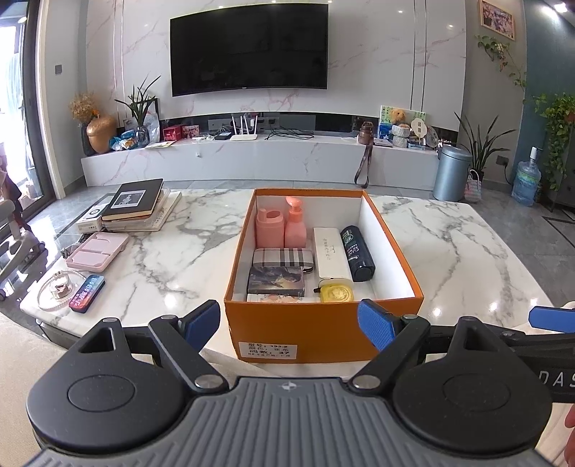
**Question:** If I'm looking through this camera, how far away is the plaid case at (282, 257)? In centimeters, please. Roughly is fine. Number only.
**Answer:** 46

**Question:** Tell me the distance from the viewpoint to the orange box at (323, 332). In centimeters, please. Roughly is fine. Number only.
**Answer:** 27

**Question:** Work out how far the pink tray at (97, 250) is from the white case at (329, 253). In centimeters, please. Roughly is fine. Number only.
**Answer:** 48

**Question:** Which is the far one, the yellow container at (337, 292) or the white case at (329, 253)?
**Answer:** white case

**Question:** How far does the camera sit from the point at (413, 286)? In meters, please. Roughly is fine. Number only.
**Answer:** 0.27

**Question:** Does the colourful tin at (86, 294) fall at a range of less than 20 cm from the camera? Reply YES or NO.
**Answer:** NO

